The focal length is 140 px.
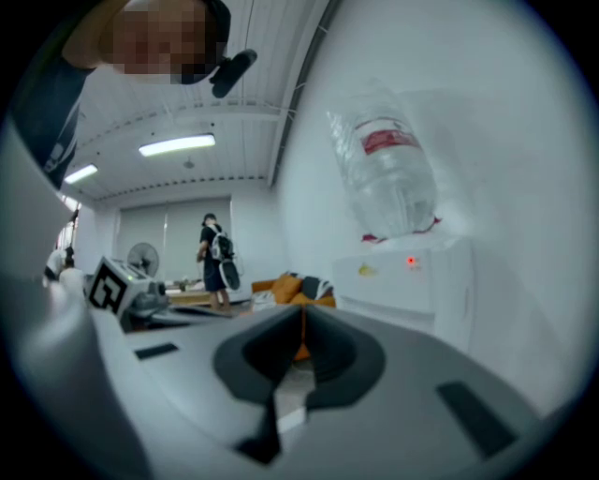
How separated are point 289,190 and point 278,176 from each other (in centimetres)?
99.1

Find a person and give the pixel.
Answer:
(212, 253)

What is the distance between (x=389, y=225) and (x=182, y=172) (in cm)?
371.1

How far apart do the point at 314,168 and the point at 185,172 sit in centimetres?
295.7

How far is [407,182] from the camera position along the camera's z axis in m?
0.247

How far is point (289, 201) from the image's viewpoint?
211.8cm

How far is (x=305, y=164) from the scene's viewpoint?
139.2cm

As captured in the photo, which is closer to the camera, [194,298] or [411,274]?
[411,274]

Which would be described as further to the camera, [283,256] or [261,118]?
[283,256]

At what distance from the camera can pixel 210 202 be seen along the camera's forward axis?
3.036m

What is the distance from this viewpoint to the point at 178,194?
2661 mm

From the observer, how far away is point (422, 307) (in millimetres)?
161

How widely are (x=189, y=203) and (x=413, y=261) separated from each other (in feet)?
13.388

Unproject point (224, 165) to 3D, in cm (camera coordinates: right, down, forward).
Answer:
(-162.1, -145.5, 252.5)

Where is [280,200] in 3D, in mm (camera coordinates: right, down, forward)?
(-460, -734, 2820)

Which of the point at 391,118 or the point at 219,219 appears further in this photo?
the point at 219,219

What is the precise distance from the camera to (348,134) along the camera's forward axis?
1.079 ft

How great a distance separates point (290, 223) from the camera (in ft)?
7.062
